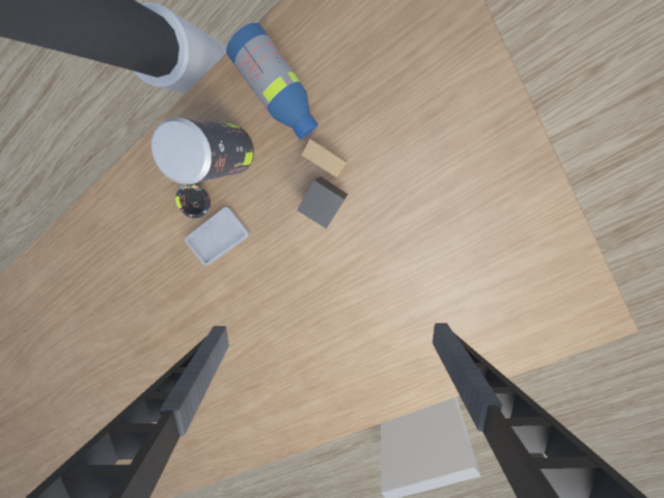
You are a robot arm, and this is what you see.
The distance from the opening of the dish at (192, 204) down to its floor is 0.7 inches.
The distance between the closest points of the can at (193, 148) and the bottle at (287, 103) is 1.8 inches.
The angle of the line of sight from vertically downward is 22°.
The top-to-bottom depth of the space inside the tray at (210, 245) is 0.3 inches.
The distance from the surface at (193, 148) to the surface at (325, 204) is 6.3 inches.
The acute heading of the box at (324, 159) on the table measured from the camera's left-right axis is 31°.
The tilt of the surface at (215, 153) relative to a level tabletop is 89°.
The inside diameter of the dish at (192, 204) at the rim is 1.6 inches.
